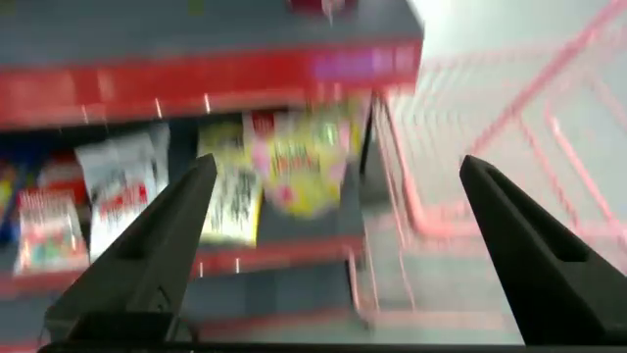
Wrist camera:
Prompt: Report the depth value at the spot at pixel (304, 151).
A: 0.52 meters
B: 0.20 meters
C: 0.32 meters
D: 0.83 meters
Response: A: 0.52 meters

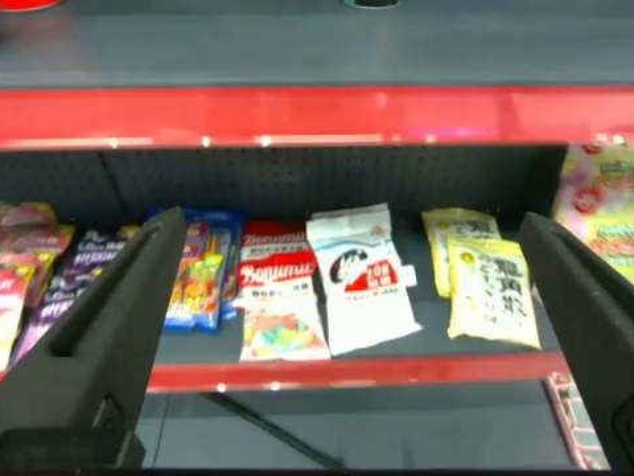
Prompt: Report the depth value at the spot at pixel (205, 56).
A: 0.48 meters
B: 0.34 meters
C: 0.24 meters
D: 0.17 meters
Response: B: 0.34 meters

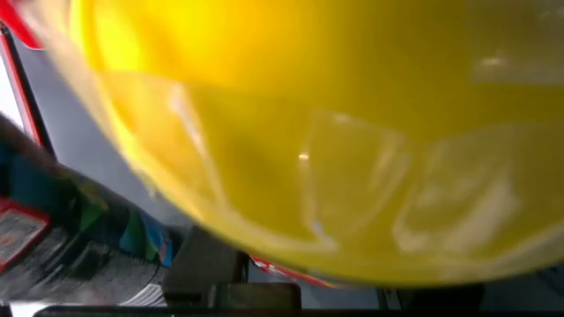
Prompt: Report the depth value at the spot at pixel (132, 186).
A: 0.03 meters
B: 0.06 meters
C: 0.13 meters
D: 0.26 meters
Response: D: 0.26 meters

